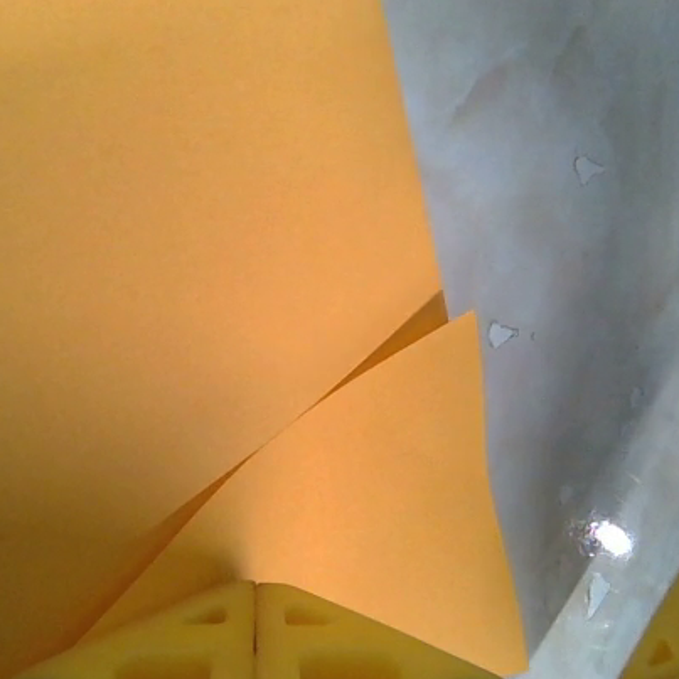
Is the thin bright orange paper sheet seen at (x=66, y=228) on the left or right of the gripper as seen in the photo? Left, I think.
